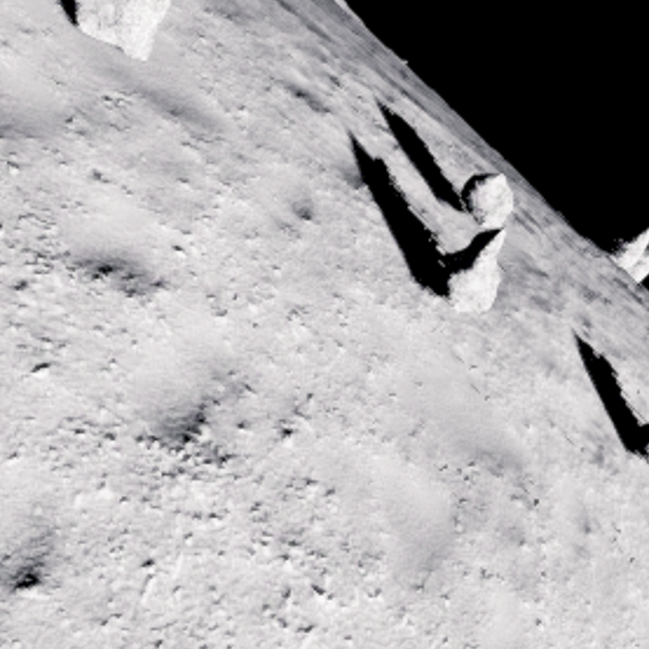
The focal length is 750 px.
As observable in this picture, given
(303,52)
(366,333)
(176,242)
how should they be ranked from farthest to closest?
1. (303,52)
2. (366,333)
3. (176,242)

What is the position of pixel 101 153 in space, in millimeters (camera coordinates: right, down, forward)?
(-1551, -1141, 5324)

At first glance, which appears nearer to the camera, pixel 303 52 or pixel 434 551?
pixel 434 551

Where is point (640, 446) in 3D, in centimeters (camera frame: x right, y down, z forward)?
(399, 163, 997)

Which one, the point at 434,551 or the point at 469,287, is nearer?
the point at 434,551

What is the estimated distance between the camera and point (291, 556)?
449 cm

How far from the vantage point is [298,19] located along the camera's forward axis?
9851mm

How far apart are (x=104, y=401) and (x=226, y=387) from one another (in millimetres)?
985

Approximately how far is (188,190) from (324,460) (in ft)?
7.42

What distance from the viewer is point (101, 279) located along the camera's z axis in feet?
15.2

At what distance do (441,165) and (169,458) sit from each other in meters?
7.24

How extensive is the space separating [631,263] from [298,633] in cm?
3192

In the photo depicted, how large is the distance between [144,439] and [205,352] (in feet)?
3.07

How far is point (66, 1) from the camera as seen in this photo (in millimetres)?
6104

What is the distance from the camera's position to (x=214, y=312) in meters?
5.24

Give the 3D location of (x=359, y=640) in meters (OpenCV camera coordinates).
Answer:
(0.23, 1.99, 4.50)

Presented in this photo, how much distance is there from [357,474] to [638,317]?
11.0 metres

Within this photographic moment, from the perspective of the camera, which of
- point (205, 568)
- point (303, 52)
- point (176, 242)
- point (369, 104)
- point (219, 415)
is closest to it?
point (205, 568)

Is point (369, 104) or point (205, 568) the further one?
point (369, 104)

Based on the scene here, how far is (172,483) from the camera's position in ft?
13.6

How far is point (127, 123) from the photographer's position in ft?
18.8

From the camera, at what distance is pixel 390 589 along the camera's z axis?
497cm

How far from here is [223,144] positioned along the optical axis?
6.54 metres
